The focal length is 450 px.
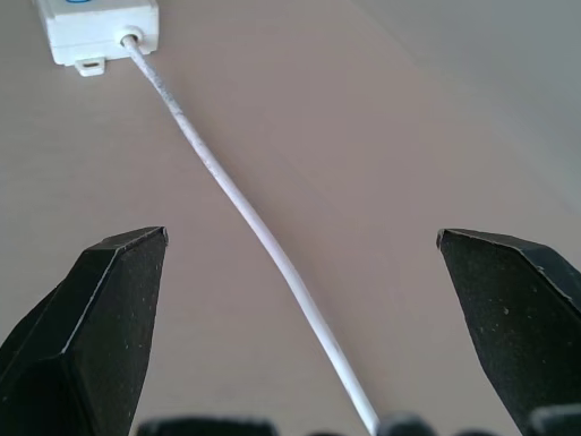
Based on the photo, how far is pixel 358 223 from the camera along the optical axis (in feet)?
0.92

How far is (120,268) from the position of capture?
2.94 inches

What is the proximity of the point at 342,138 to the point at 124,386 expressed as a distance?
0.26 meters

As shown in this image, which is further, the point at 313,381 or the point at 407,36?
the point at 407,36

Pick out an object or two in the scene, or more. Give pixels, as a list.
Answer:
- cord (253,219)

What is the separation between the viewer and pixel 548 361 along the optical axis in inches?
2.82

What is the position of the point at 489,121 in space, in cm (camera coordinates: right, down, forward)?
(16.2, -7.9, 36.7)

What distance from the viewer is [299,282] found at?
23.3cm

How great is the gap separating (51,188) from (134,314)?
17.3cm

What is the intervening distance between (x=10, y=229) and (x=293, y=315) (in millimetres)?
147

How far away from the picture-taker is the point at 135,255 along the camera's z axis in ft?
0.27

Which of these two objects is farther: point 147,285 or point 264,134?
point 264,134

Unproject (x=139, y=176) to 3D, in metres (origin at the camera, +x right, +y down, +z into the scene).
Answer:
(-0.083, -0.023, 0.241)

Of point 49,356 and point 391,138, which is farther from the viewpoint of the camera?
point 391,138

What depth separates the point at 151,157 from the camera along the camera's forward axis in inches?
9.76

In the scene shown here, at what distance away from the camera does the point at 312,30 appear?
1.140 ft

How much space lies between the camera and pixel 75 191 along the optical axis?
226mm

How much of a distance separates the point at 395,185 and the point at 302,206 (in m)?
0.07
